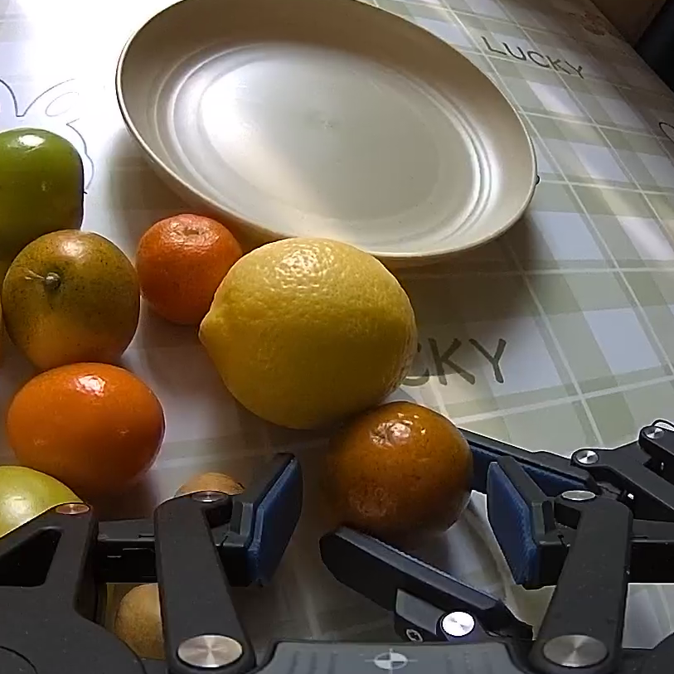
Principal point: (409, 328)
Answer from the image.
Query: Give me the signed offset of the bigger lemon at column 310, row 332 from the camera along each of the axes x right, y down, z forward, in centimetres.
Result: (-2.1, 0.3, 16.0)
